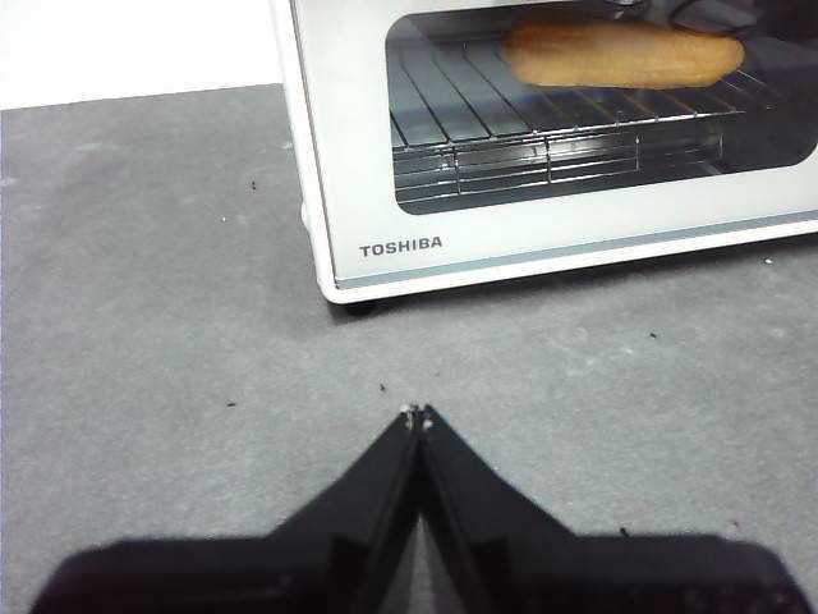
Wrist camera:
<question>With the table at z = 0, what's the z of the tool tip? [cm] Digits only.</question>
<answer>10.1</answer>
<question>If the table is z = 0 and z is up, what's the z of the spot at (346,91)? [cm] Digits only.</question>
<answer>12.8</answer>
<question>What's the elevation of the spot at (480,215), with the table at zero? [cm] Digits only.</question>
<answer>6.2</answer>
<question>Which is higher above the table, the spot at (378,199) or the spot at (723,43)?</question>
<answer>spot at (723,43)</answer>
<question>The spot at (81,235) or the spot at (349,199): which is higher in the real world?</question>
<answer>spot at (349,199)</answer>
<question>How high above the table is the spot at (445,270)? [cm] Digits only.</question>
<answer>3.4</answer>
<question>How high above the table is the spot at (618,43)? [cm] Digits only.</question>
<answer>13.2</answer>
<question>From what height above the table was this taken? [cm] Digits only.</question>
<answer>20.0</answer>
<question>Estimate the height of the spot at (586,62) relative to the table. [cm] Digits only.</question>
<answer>12.6</answer>
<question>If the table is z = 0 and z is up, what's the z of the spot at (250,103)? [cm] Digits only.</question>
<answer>0.0</answer>
